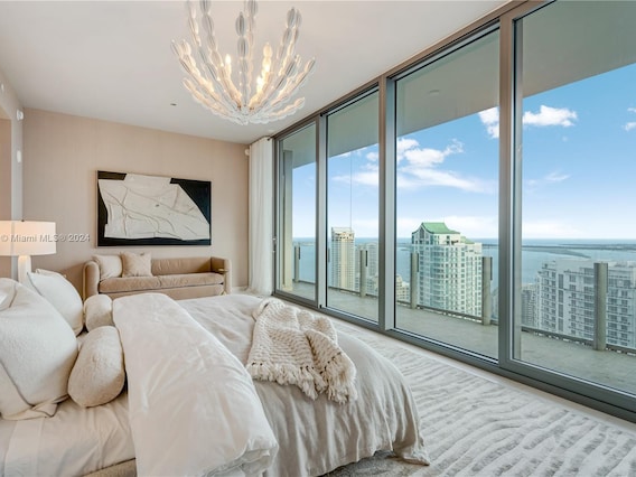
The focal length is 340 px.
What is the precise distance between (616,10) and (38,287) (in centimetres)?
399

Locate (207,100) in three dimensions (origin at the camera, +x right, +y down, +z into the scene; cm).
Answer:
(-83, -104, 251)

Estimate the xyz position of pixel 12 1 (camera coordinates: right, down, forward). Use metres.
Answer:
(-2.24, -1.74, 2.40)

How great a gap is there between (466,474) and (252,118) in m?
2.51

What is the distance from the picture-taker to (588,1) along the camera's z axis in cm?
234

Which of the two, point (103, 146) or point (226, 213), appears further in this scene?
point (226, 213)

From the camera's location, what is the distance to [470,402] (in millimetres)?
2192

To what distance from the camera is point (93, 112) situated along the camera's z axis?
4586 mm

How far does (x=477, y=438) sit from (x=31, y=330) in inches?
82.0

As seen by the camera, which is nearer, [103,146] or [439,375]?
[439,375]

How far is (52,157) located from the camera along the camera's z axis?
4.55 m

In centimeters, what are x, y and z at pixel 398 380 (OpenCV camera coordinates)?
(38, 68, 165)

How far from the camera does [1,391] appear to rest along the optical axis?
3.53ft

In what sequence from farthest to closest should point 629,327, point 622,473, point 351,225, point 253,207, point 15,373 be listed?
1. point 253,207
2. point 351,225
3. point 629,327
4. point 622,473
5. point 15,373

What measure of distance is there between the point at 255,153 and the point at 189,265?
7.40 ft

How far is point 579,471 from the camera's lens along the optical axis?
1.59 metres

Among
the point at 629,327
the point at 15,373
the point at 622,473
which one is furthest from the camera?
the point at 629,327

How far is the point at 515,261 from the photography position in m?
2.63

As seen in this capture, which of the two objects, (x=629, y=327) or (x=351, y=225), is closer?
(x=629, y=327)

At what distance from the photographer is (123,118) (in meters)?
4.81

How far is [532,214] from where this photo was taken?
8.46 ft

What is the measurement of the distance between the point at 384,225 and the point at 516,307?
143 cm

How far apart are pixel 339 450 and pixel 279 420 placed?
1.06ft
